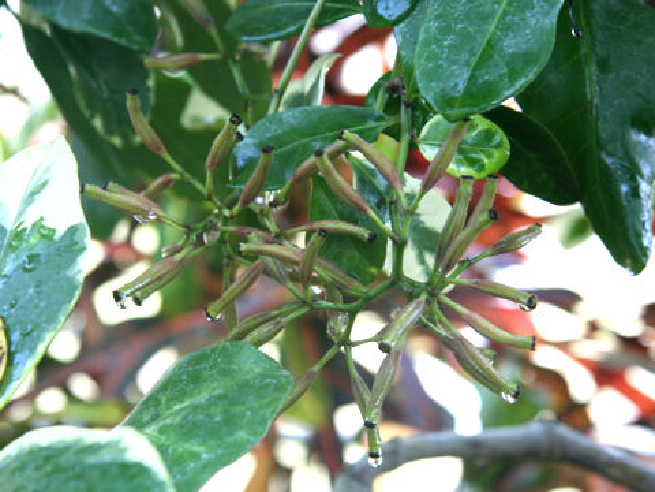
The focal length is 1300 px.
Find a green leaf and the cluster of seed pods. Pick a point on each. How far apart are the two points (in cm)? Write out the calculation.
Green leaf: pixel (300, 137), depth ≈ 35.0 cm
Cluster of seed pods: pixel (319, 271), depth ≈ 33.6 cm
Difference across the image ≈ 3.6 cm
Depth difference = 35.0 - 33.6 = 1.4 cm
Distance = sqrt(difference across the image^2 + depth difference^2) = sqrt(3.6^2 + 1.4^2) = 3.9 cm
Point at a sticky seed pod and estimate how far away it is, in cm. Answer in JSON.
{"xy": [142, 123], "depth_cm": 35.5}
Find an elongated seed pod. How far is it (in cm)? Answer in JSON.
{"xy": [489, 327], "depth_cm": 33.1}
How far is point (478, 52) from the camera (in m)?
0.311
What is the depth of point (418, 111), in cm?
36.3
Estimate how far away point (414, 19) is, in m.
0.345
